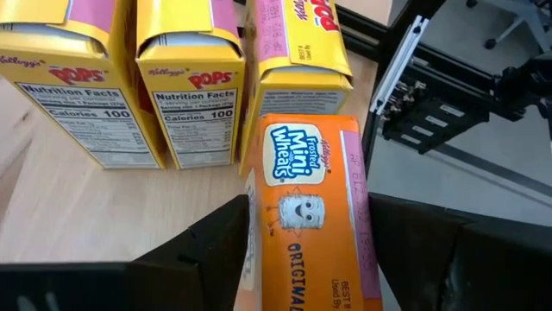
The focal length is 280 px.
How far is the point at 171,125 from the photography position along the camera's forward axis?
5.60 inches

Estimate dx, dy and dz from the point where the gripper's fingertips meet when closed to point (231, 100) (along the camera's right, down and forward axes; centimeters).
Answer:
(-3.2, -4.6, 2.1)

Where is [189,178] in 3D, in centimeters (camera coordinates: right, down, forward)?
(-6.7, 1.5, 21.1)

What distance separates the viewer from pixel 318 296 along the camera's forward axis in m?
0.073

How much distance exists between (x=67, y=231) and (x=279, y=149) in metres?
0.178

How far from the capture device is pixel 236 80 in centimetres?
11.8

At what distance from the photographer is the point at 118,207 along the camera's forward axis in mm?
194

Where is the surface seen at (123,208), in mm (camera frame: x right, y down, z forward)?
(-108, 36, 195)

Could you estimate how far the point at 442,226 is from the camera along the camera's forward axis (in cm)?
6.1

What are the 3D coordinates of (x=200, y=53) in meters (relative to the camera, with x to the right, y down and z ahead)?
(-0.029, -0.038, 0.102)

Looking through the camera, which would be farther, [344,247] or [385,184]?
[385,184]

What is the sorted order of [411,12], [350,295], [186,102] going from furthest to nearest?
[411,12] > [186,102] > [350,295]

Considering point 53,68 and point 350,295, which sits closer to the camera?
point 350,295

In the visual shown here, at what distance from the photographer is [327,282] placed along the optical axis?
0.242ft

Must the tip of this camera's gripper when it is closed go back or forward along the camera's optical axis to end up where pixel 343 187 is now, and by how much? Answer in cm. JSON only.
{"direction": "back", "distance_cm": 2.8}

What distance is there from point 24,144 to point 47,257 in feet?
0.815

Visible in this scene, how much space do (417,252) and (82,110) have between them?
141mm

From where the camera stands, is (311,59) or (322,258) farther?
(311,59)

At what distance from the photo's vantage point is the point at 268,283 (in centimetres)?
7.2

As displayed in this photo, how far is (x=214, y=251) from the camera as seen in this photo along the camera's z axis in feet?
0.228

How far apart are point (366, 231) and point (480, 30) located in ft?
8.618

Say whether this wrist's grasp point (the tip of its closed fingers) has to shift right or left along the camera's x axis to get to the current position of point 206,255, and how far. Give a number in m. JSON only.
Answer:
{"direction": "left", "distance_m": 0.027}

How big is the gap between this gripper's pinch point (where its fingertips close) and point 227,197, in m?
0.113

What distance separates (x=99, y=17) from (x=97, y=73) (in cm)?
2.0

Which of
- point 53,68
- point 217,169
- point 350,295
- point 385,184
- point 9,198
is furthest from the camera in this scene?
point 385,184

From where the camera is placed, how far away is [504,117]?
0.530 metres

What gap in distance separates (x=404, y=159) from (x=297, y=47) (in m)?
1.626
